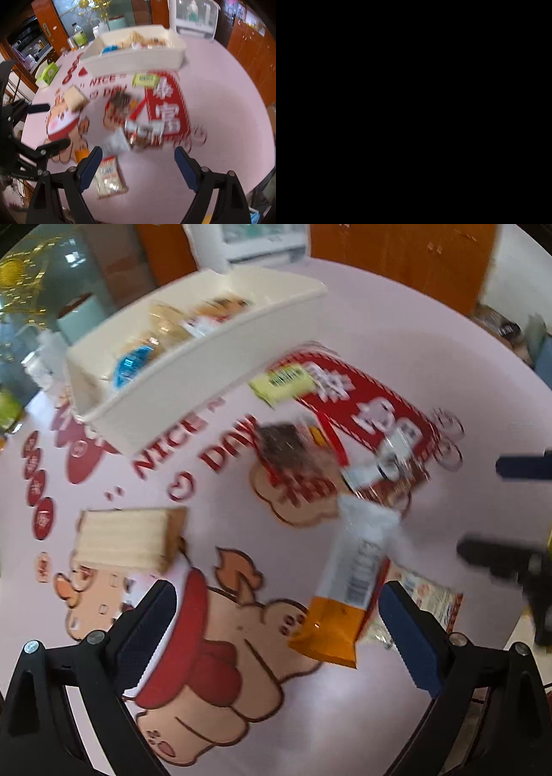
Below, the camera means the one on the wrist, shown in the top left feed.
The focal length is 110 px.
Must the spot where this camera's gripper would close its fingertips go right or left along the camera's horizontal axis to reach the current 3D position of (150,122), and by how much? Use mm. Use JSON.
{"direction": "right", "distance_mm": 24}

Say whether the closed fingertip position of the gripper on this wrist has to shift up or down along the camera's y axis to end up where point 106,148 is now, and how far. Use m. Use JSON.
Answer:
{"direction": "down", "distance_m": 0.024}

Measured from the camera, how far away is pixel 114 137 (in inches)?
8.12

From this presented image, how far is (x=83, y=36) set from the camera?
0.439 metres

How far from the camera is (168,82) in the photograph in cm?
27.2

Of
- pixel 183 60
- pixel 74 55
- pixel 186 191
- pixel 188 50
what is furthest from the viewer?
pixel 74 55

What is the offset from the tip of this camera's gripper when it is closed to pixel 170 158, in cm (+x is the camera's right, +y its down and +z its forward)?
(6.3, 4.3, 6.2)

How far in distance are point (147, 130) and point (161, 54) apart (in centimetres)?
19.8

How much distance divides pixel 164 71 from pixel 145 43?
158 mm

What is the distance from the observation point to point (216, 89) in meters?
0.246

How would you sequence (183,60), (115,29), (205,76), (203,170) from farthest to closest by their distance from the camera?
(115,29)
(183,60)
(205,76)
(203,170)

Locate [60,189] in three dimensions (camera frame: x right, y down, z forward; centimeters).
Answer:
(-21.2, 19.4, 17.8)

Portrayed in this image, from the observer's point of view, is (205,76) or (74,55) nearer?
(205,76)

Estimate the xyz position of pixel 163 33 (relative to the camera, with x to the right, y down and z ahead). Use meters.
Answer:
(0.110, -0.377, 0.339)

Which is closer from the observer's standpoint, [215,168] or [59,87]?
[215,168]

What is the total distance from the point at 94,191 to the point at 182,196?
0.610ft

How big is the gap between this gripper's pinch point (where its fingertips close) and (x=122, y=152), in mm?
93

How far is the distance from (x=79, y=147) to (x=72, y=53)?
648 millimetres

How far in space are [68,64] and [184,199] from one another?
72.2cm

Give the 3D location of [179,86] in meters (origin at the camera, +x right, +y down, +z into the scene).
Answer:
(0.112, -0.087, 0.263)

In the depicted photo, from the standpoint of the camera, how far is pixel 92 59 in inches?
9.33

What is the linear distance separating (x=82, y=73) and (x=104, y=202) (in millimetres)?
433

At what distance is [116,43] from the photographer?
391mm

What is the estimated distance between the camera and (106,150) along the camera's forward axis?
19.6cm

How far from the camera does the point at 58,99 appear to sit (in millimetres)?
313

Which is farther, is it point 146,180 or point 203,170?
point 146,180

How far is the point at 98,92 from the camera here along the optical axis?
0.289 meters
